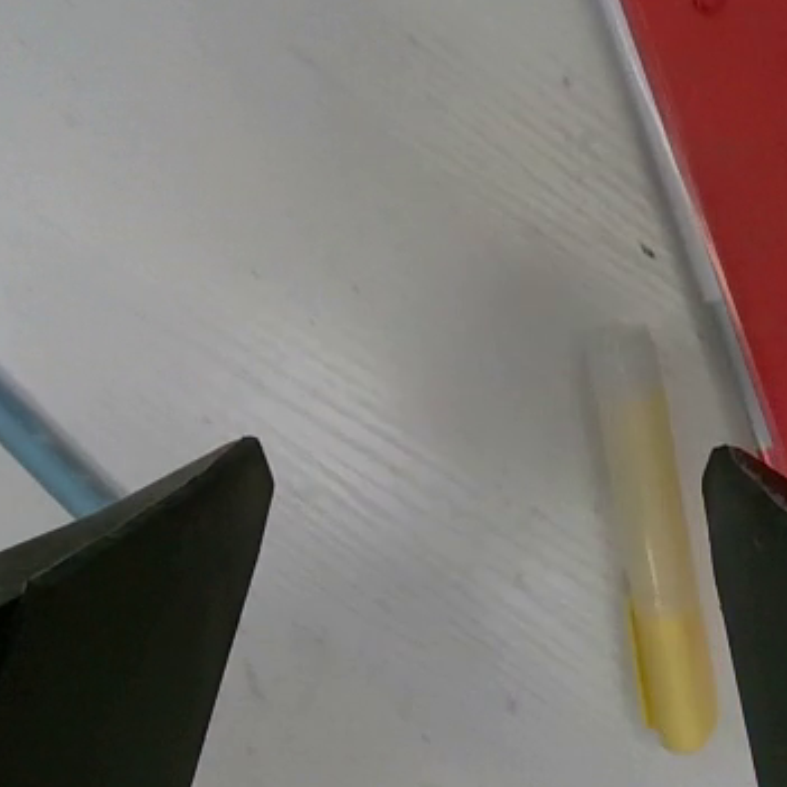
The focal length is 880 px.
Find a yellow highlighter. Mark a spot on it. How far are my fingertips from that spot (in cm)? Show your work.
Where the fingertips would meet: pixel (483, 463), depth ≈ 14.9 cm
Yellow highlighter: pixel (667, 619), depth ≈ 24.1 cm
Ahead = object depth - fingertip depth = 24.1 - 14.9 = 9.2 cm
Right of the fingertips ≈ 4.6 cm
Down from the fingertips ≈ 5.4 cm
Distance = √(ahead² + right² + down²) = √(9.2² + 4.6² + 5.4²) = 11.6 cm
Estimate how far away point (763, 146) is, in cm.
22.0
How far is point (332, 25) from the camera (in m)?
0.23
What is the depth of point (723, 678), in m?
0.26
